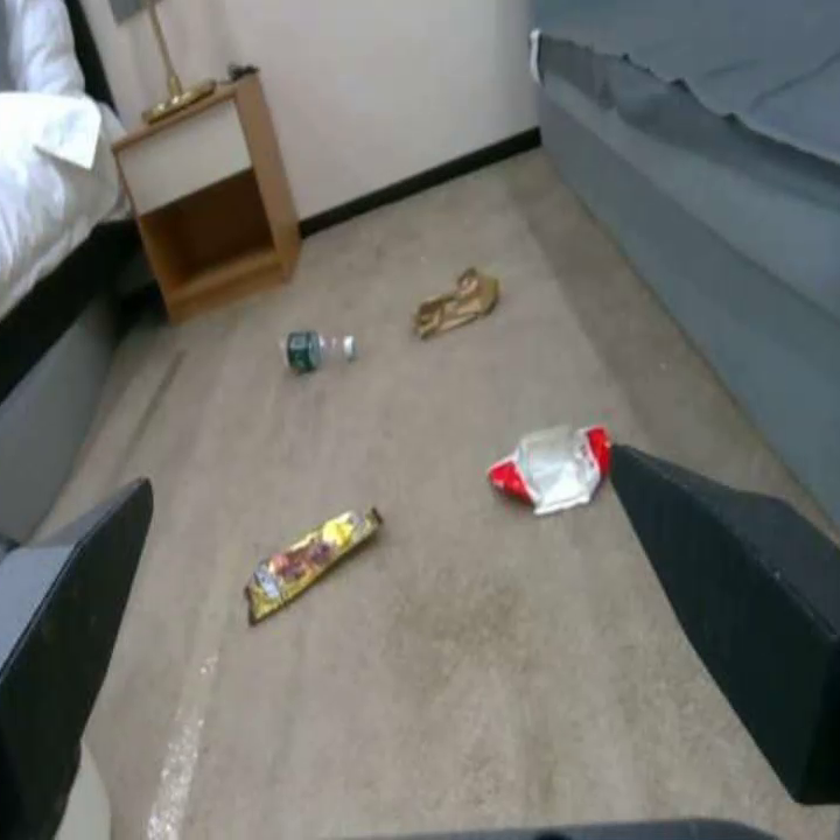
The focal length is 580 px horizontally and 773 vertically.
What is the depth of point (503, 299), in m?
1.198
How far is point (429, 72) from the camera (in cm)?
180.0
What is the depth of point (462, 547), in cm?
74.8
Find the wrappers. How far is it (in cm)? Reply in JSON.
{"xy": [310, 565], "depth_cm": 80.3}
